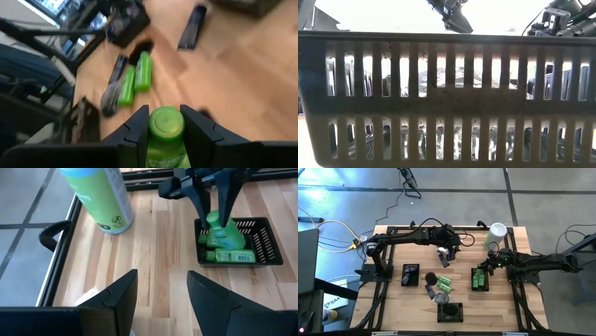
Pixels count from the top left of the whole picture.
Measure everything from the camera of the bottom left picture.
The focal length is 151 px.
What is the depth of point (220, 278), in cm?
33.6
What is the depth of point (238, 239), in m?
0.313
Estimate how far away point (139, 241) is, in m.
0.405
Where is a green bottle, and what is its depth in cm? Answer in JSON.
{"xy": [222, 233], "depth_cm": 28.6}
